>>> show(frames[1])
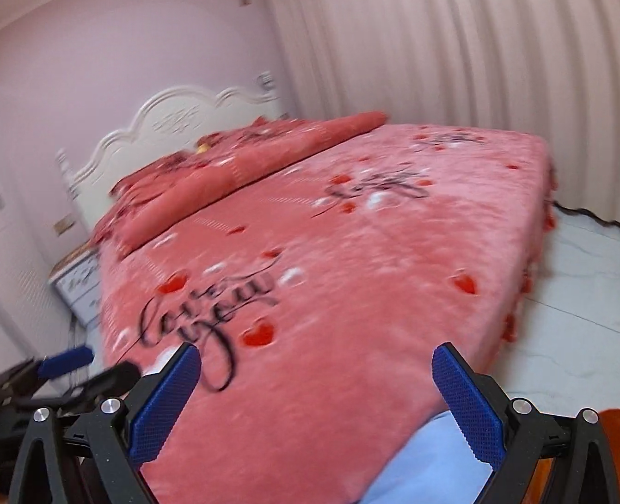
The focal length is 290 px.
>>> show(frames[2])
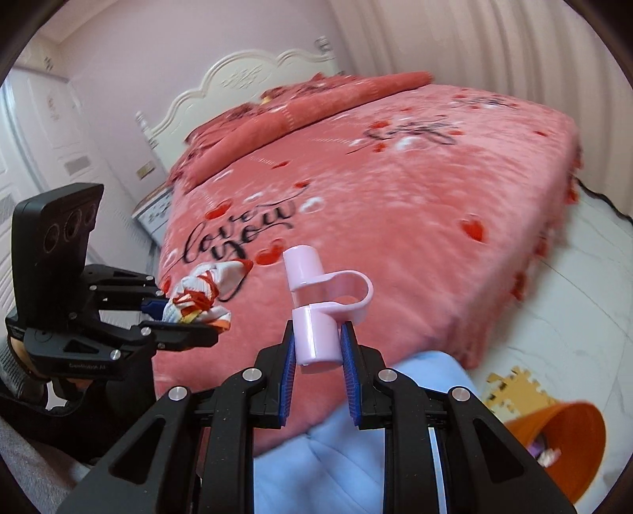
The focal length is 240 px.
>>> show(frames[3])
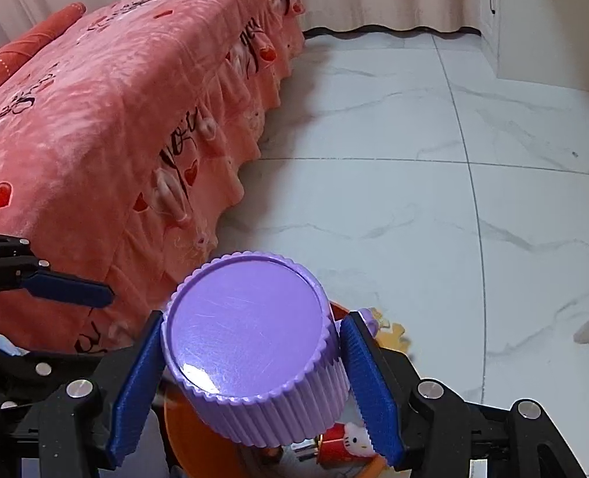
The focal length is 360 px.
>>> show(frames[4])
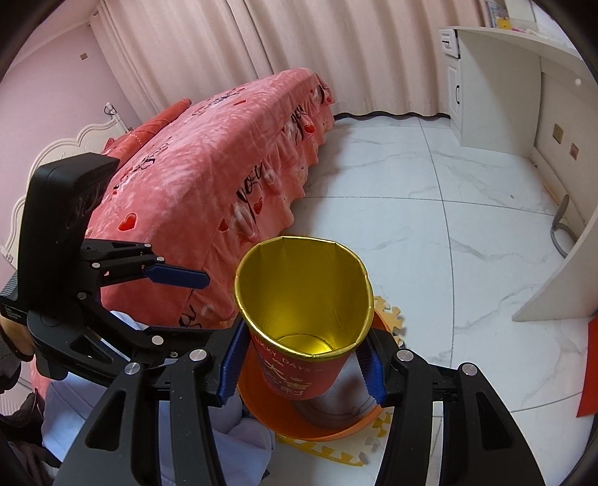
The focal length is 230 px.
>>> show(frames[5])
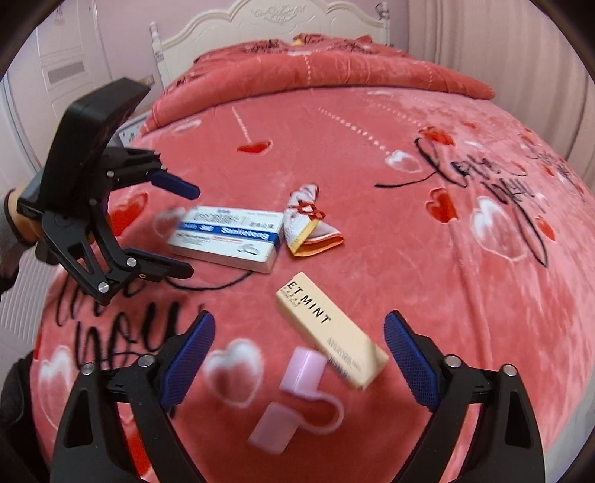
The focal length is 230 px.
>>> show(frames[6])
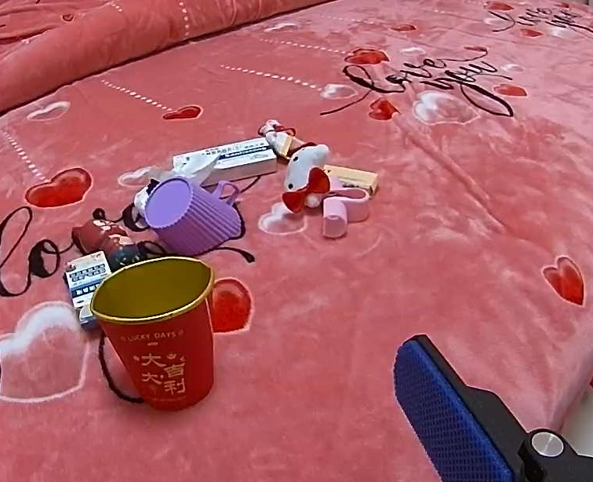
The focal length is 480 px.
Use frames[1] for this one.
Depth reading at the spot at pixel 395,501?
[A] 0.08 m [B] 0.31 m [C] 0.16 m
[C] 0.16 m
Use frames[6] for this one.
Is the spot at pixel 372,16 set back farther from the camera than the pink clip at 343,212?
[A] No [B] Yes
[B] Yes
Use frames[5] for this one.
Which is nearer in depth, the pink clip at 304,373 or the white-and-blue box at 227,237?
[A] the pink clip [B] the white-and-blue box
[A] the pink clip
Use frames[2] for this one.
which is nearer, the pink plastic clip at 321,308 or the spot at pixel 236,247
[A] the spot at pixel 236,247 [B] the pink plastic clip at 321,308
[B] the pink plastic clip at 321,308
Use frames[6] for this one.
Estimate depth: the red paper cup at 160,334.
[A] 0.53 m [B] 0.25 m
[B] 0.25 m
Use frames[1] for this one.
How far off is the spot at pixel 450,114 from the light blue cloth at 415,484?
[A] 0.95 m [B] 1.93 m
[B] 1.93 m
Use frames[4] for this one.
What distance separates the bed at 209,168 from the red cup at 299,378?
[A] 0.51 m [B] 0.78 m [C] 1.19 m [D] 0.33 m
[A] 0.51 m
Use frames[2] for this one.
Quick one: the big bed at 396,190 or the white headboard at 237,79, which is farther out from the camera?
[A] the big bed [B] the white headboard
[B] the white headboard
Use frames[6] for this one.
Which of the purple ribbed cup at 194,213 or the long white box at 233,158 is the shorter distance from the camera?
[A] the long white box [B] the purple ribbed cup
[B] the purple ribbed cup
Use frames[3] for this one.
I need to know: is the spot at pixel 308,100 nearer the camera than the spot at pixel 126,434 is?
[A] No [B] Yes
[A] No
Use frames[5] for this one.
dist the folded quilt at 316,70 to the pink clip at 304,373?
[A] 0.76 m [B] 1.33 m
[A] 0.76 m
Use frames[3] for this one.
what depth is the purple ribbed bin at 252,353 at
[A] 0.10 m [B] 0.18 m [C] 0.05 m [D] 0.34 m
[A] 0.10 m
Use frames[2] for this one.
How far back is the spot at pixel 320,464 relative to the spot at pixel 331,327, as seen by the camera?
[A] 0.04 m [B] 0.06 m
[A] 0.04 m
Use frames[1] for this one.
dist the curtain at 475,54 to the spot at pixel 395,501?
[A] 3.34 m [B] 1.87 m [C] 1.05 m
[B] 1.87 m
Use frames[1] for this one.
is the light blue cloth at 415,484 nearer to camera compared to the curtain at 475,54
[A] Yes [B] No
[A] Yes
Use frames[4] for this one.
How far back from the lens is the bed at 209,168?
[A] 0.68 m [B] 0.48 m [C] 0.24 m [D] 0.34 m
[B] 0.48 m
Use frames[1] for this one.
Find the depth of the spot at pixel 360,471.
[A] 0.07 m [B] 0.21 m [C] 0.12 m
[B] 0.21 m
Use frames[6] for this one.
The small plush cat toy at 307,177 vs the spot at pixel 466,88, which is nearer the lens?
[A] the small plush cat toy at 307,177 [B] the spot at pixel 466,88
[A] the small plush cat toy at 307,177
